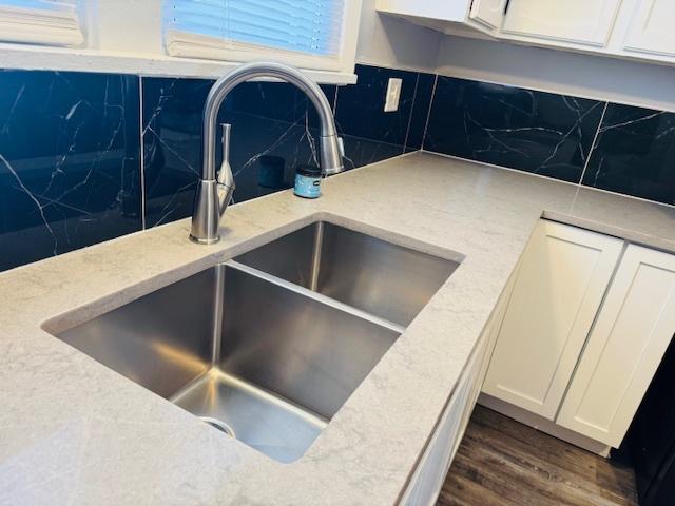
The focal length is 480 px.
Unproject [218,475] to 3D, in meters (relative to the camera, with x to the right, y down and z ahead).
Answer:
(-0.12, 0.22, 0.47)

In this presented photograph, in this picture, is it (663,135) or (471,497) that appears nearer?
(471,497)

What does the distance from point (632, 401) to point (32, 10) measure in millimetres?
1962

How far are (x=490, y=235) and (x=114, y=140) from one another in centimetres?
93

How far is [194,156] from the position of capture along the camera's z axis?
1.07m

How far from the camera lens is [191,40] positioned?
0.98 meters

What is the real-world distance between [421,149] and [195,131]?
5.05 feet

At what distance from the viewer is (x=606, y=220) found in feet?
5.21

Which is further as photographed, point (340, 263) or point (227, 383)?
point (340, 263)

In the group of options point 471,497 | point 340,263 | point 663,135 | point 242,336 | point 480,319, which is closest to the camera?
point 480,319

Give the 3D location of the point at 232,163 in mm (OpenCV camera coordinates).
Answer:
(-258, -219, 1184)

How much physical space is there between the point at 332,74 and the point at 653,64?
1378 millimetres

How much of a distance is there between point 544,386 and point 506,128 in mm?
1133

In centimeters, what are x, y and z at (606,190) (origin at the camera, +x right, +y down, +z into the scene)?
(116, -27, 206)

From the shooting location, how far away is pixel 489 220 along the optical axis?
1.42 m

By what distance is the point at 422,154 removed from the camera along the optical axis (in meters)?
2.32

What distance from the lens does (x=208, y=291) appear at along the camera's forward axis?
98cm

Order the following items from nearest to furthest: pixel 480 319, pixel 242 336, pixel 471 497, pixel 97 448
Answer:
pixel 97 448 → pixel 480 319 → pixel 242 336 → pixel 471 497

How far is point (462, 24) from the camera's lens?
163cm

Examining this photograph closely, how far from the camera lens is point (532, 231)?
4.59ft

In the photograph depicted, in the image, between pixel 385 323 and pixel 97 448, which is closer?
pixel 97 448

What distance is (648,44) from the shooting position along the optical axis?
1664mm

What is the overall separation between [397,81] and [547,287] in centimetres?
97
